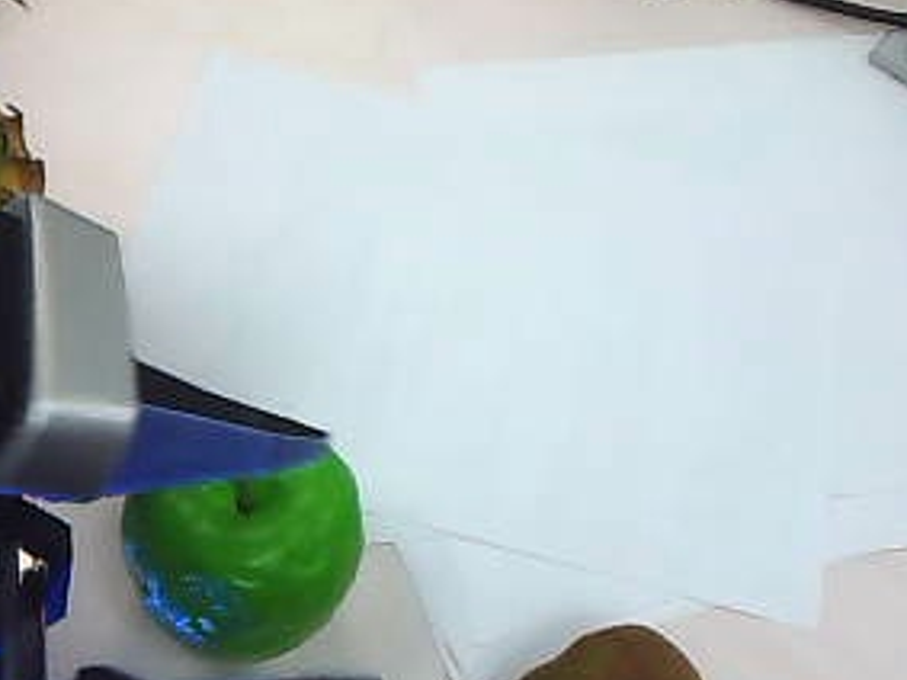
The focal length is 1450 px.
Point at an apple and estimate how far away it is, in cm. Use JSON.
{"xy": [245, 562], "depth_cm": 45.5}
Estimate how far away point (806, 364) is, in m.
0.618
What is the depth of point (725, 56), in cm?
72.5
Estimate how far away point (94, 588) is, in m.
0.512
